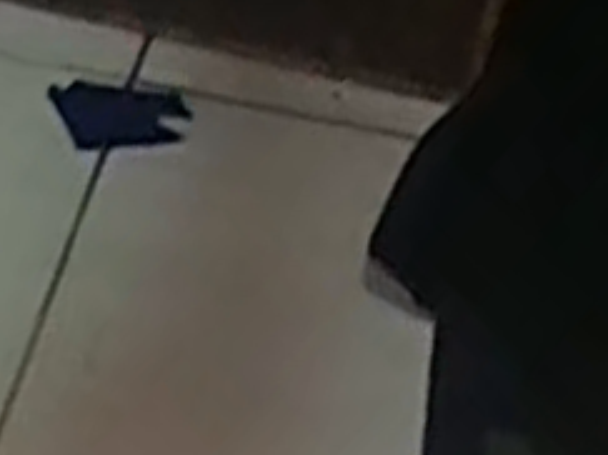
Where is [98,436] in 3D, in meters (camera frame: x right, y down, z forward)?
(-0.086, 0.088, 0.753)

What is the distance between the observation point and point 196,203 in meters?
0.85

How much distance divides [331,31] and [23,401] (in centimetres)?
30.4

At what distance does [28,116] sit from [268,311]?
7.03 inches

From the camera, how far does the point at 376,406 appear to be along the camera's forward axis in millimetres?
772

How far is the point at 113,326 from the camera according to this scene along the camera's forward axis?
2.592 feet

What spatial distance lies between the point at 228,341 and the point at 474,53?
0.24 m

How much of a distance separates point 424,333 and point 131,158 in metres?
0.17

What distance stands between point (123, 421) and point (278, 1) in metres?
0.32

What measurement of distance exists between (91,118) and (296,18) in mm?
152

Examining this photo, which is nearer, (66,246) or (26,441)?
(26,441)

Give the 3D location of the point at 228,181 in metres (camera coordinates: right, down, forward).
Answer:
(-0.036, -0.022, 0.871)

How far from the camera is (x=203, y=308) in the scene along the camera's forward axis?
79.1 cm

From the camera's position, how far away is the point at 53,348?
0.79 meters

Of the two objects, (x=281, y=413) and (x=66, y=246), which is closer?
(x=281, y=413)

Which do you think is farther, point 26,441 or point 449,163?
point 449,163

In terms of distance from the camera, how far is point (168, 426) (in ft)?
2.47

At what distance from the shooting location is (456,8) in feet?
3.03

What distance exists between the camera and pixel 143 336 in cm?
78.2

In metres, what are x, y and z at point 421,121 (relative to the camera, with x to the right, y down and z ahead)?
(0.058, -0.053, 0.913)

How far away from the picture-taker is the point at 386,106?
0.93 metres
